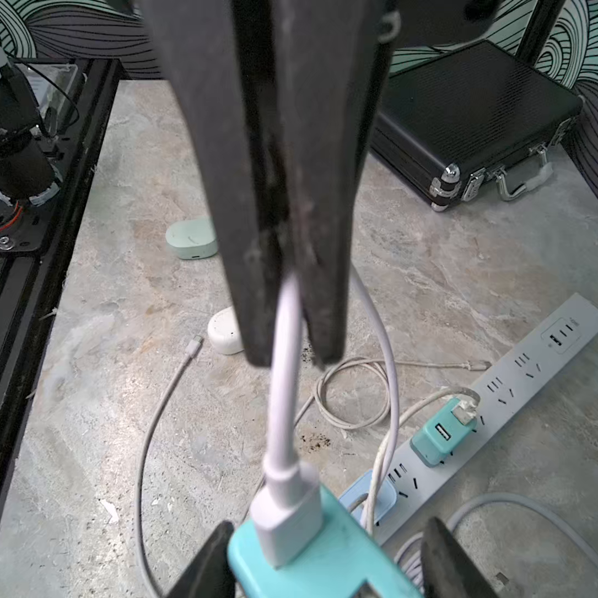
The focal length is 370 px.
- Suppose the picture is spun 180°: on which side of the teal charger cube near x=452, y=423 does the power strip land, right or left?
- Left
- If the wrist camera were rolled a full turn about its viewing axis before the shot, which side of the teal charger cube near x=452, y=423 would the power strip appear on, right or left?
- Right
